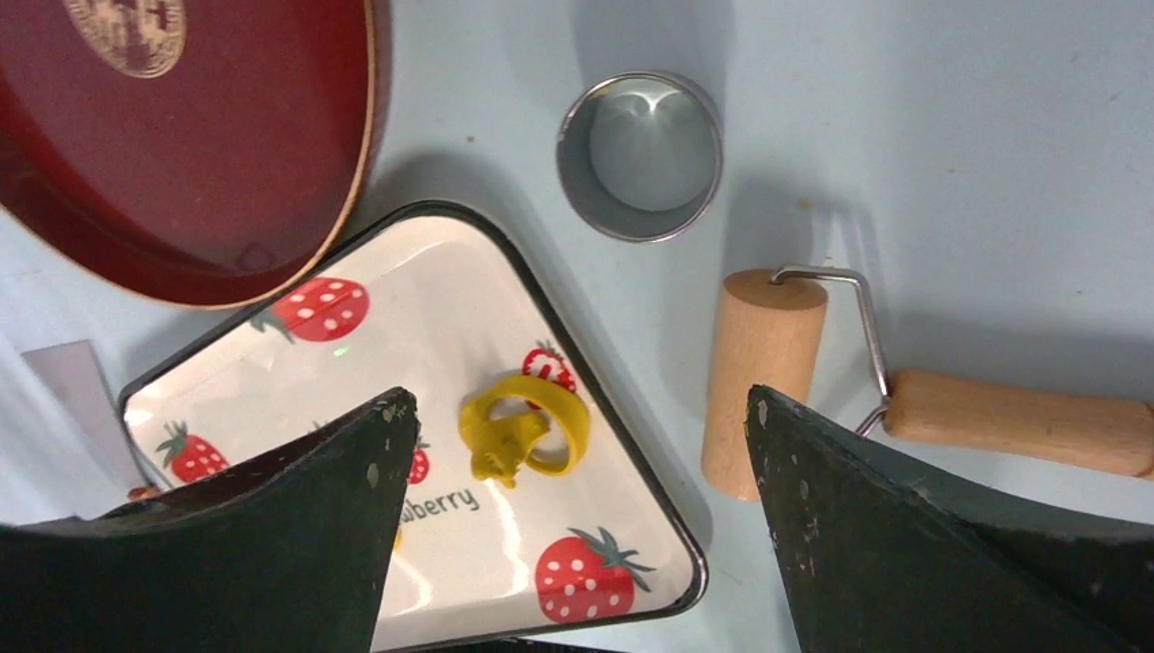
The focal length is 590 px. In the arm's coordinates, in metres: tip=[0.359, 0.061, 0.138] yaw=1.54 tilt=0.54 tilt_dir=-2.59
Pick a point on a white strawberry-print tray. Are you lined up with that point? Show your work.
White strawberry-print tray: at (566, 551)
Spot straight below the gripper: (668, 256)
Offset right in the picture ≈ -0.050 m
Offset up in the picture ≈ -0.194 m
Picture right, in the arm's axes = (cos(yaw), sin(yaw)) = (cos(1.54), sin(1.54)) = (0.031, 1.000)
Picture up, in the arm's axes = (-sin(yaw), cos(yaw)) = (-1.000, 0.031)
Move = offset right × picture right + offset up × picture up = -0.050 × (0.031, 1.000) + (-0.194) × (-1.000, 0.031) = (0.192, -0.056) m
Target = tip + move = (0.359, 0.061) + (0.192, -0.056) = (0.551, 0.005) m
Length of the move = √(0.192² + (-0.056)²) = 0.200 m
Lined up (within 0.02 m)? 0.200 ≥ 0.02, so no
